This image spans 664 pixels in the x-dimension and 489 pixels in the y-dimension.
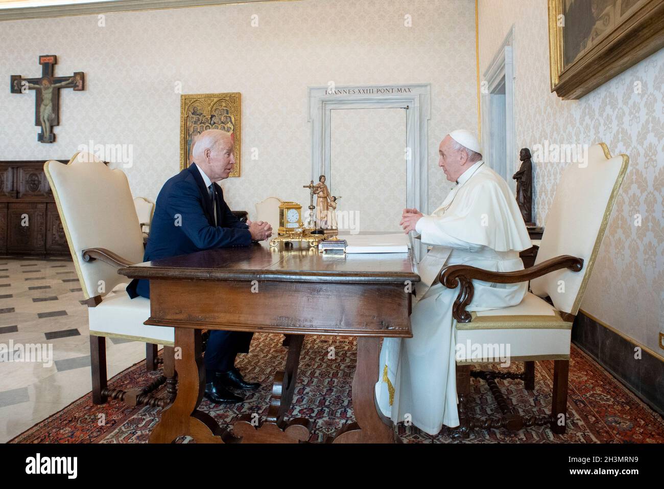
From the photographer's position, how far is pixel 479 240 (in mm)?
2137

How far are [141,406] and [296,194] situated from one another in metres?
5.74

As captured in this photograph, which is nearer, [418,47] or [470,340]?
[470,340]

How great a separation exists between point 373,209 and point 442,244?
5.59m

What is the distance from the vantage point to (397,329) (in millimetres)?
1541

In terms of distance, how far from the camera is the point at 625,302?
2844 mm

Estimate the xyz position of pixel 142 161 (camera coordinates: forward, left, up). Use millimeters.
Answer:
(8289, 3443, 1506)

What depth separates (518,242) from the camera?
2.27m

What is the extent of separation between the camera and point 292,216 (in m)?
2.59

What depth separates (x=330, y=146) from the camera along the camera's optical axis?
7.78 metres

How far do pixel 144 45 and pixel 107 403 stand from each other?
7.59 metres

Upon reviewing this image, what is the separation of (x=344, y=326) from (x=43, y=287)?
580 cm

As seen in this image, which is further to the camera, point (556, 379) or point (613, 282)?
point (613, 282)

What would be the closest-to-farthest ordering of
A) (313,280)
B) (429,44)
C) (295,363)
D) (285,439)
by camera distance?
(313,280) < (285,439) < (295,363) < (429,44)

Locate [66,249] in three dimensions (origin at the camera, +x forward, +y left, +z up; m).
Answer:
(8.47, 4.93, -0.09)

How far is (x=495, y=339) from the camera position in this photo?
2.04 meters

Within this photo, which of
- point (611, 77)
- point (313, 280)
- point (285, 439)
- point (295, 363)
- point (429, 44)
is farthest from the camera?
point (429, 44)

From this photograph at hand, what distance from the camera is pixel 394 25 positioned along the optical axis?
24.8 feet

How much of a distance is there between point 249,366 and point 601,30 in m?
3.10

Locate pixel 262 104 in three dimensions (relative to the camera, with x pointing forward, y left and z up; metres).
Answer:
(7.89, 1.20, 2.41)

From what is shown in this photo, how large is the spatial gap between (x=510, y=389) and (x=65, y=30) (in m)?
9.70

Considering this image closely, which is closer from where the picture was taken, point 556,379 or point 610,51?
point 556,379

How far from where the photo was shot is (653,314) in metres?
2.52
